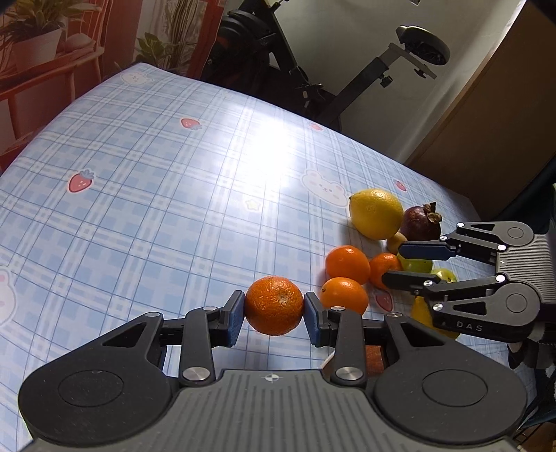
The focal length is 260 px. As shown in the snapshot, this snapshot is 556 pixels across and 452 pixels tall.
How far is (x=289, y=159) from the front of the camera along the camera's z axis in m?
0.321

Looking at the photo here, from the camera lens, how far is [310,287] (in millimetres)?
220

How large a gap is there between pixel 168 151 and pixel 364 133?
1.217m

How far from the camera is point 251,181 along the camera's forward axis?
27.1 centimetres

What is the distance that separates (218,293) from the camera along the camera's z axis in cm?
18.7

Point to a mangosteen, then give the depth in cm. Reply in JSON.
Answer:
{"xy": [420, 223], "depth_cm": 28.0}

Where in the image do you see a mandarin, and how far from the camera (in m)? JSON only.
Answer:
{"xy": [274, 305], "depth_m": 0.134}

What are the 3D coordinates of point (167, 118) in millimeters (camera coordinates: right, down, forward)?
(-133, -149, 286)

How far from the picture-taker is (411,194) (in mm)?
410

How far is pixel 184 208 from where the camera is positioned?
21.9 centimetres

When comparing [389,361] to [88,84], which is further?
[88,84]

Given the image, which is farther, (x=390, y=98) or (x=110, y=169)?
(x=390, y=98)

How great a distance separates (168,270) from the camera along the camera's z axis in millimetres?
182

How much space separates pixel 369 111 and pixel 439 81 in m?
0.412

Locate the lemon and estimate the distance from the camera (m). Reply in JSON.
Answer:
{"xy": [375, 213], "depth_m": 0.254}

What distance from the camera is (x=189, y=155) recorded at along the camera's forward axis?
0.854 feet

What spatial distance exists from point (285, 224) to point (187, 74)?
3.119ft

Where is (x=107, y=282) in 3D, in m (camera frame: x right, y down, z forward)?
(-0.118, 0.033, 0.157)

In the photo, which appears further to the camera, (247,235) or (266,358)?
(247,235)

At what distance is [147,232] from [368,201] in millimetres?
213
